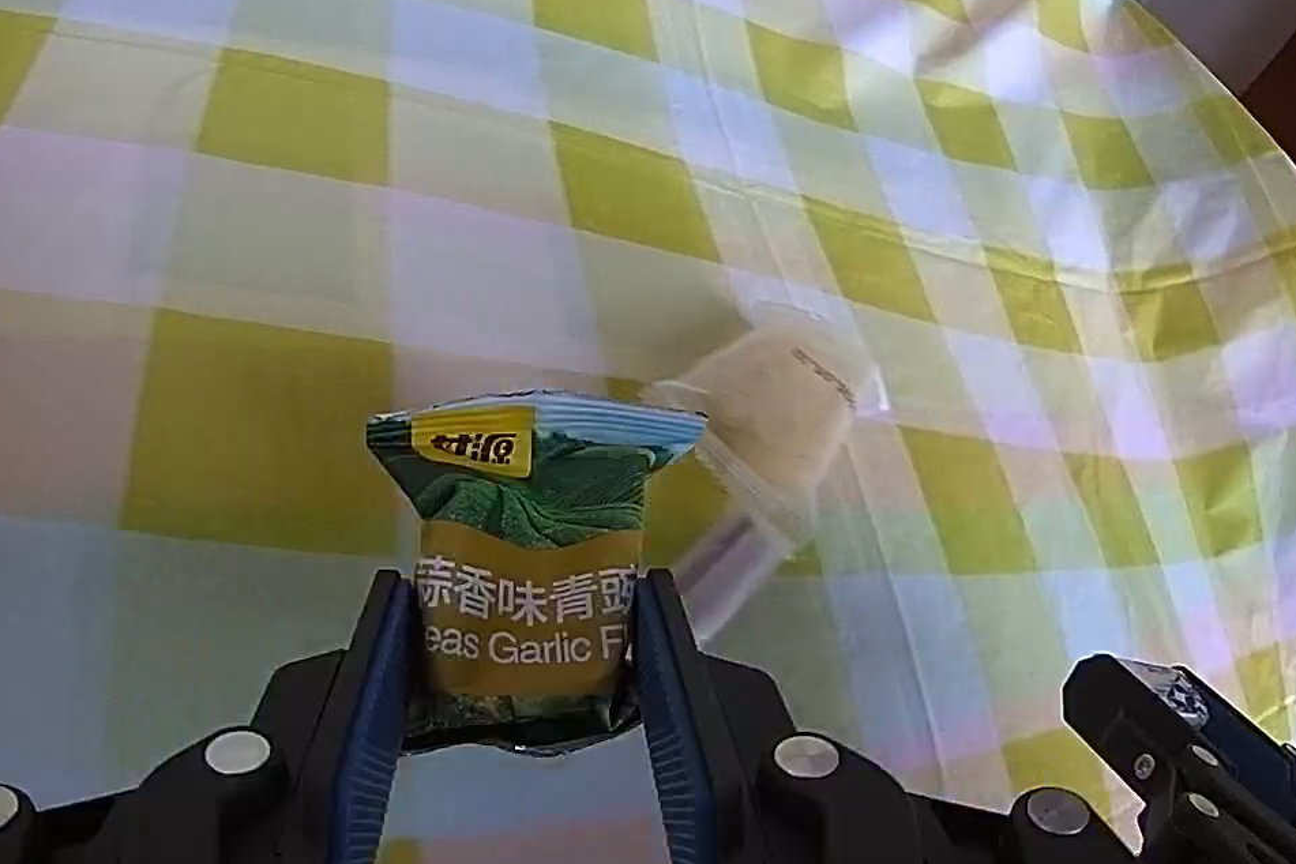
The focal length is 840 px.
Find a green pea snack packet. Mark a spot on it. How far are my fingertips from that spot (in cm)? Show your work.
Where the fingertips would meet: pixel (522, 609), depth ≈ 13.1 cm
Green pea snack packet: pixel (523, 489), depth ≈ 12.1 cm
Ahead = object depth - fingertip depth = 12.1 - 13.1 = -1.0 cm
Right of the fingertips ≈ 0.0 cm
Down from the fingertips ≈ -2.0 cm
Distance = √(ahead² + right² + down²) = √((-1.0)² + 0.0² + (-2.0)²) = 2.2 cm
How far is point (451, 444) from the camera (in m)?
0.125
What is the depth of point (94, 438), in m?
0.152
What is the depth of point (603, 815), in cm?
14.9
